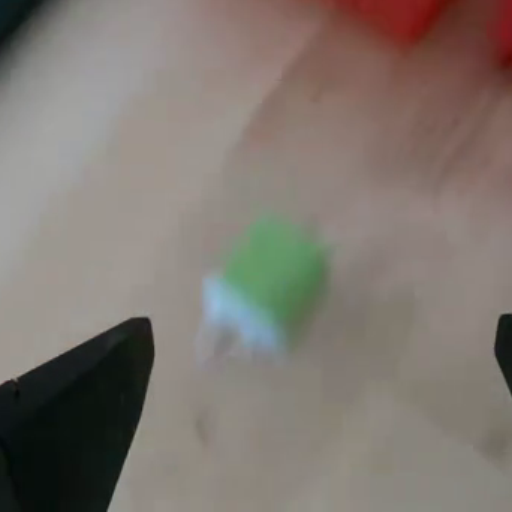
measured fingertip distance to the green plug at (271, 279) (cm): 6.6
